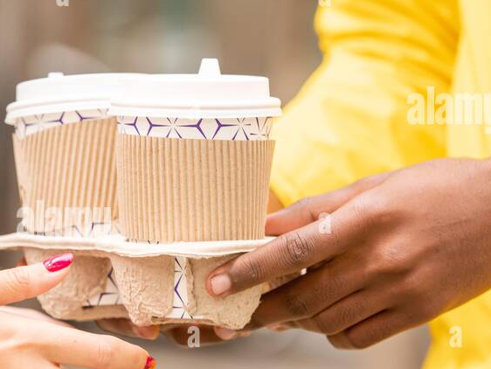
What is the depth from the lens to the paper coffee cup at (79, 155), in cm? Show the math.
Opposite edges: (71, 75), (71, 236)
Real size across the line of sight ≈ 8.7 cm
Size in pixels = 236 - 75 = 161 px
Focal length ≈ 2980 px
Distance = focal length × real size / size in pixels = 2980 × 8.7 / 161 = 161.0 cm
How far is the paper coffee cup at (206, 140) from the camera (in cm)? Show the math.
Opposite edges: (204, 59), (204, 241)
Real size across the line of sight ≈ 9.5 cm
Size in pixels = 241 - 59 = 182 px
Distance = focal length × real size / size in pixels = 2980 × 9.5 / 182 = 155.5 cm
